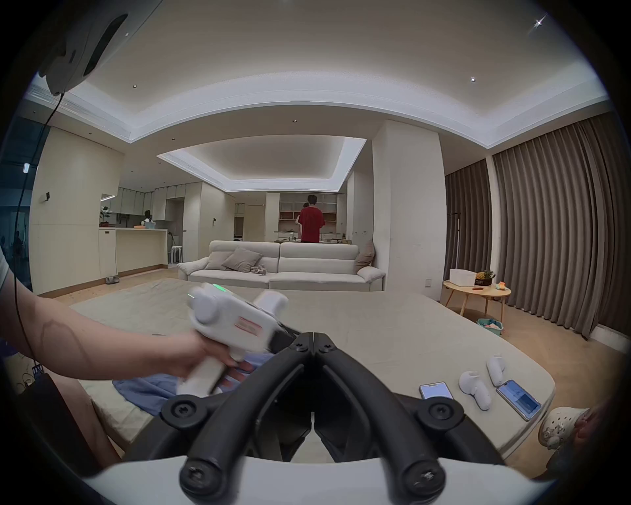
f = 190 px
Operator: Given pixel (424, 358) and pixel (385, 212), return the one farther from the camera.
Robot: pixel (385, 212)
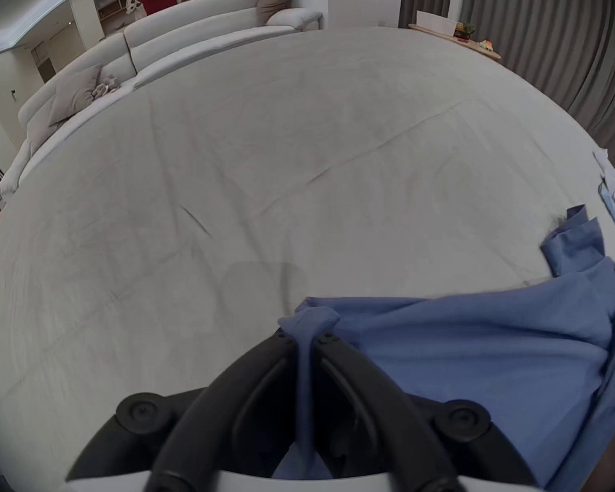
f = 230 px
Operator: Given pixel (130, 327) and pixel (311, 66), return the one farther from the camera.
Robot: pixel (311, 66)
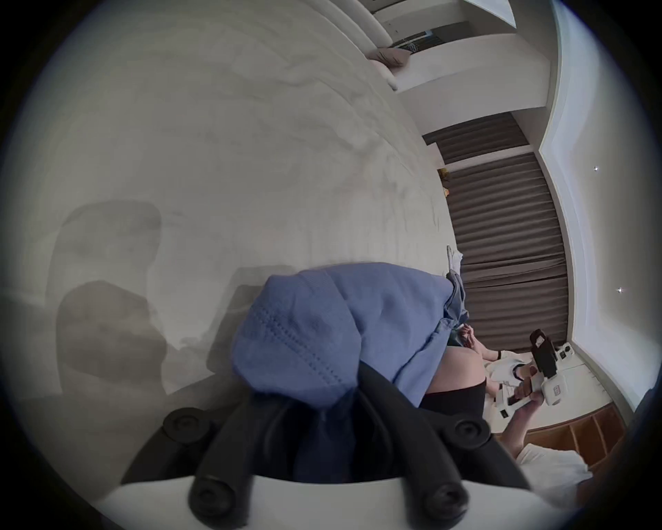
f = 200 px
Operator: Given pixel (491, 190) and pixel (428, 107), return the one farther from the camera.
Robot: pixel (491, 190)
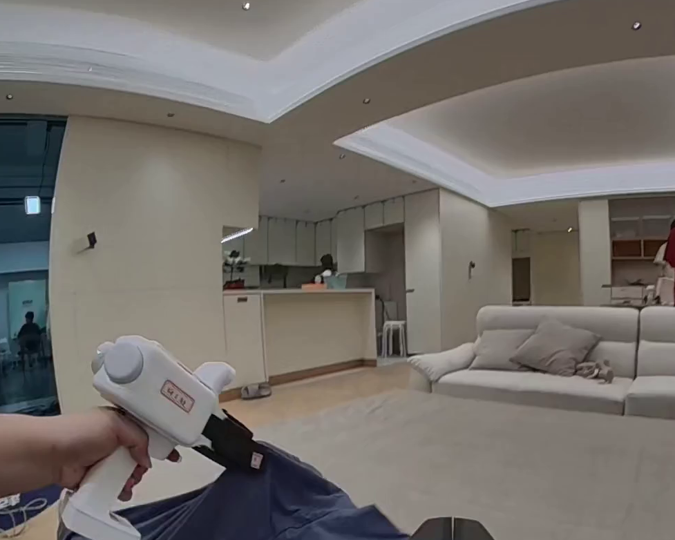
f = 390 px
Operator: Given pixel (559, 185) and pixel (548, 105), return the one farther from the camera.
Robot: pixel (559, 185)
